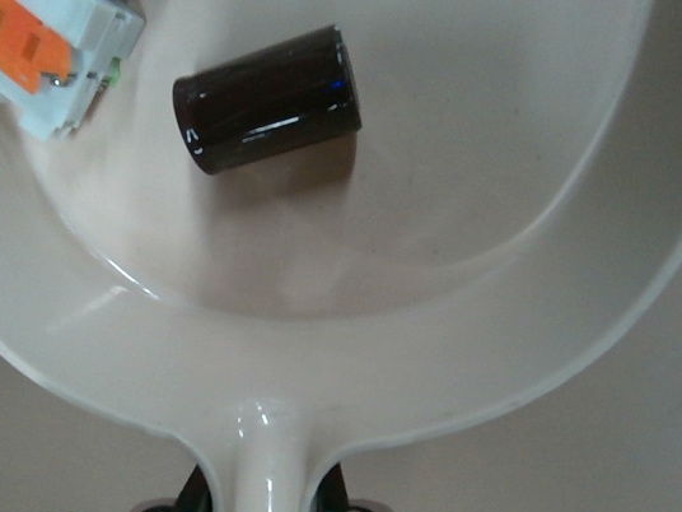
The dark cylinder seen at column 283, row 98 — how long is it? Use a full sentence.
Answer: From one end to the other, the dark cylinder seen at column 283, row 98 is roughly 0.053 meters.
What's the distance from my viewpoint to the dark cylinder seen at column 283, row 98? Use a full sentence.
Answer: The distance between the lens and the dark cylinder seen at column 283, row 98 is 0.142 meters.
